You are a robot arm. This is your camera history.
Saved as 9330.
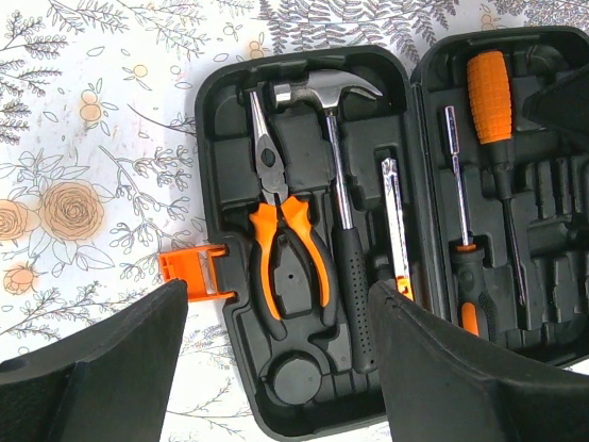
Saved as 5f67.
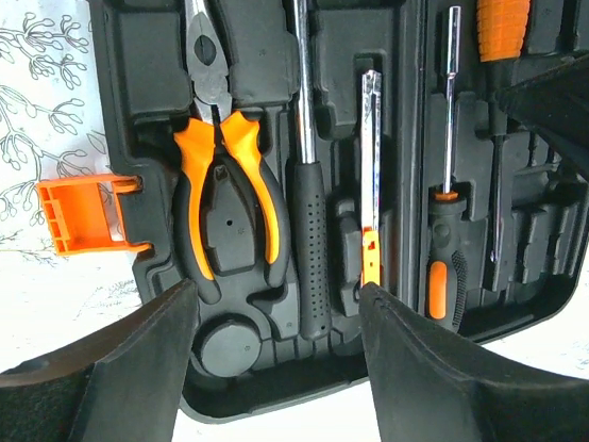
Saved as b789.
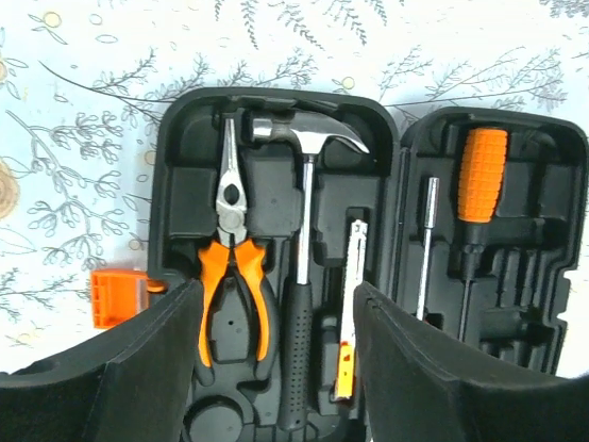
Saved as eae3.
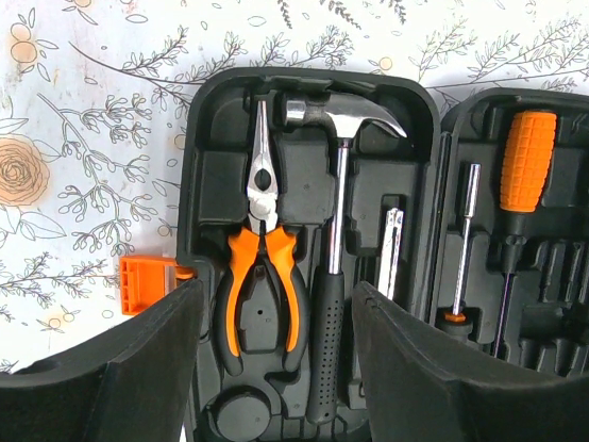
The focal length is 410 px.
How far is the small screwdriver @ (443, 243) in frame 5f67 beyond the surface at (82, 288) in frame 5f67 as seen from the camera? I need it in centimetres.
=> Roughly 4.1 cm farther from the camera.
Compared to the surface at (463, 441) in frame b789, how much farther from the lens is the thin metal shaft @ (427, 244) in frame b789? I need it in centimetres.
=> The thin metal shaft @ (427, 244) in frame b789 is 21.8 cm farther back.
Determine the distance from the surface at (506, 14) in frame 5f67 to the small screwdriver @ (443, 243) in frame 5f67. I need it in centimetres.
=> Just about 12.9 cm.
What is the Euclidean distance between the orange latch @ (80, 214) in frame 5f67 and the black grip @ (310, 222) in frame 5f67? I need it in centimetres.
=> About 11.5 cm.
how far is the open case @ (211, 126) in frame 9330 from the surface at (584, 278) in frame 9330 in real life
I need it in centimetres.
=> About 30.7 cm apart.
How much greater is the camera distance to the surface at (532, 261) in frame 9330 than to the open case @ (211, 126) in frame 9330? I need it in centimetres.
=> Roughly 4.7 cm farther from the camera.
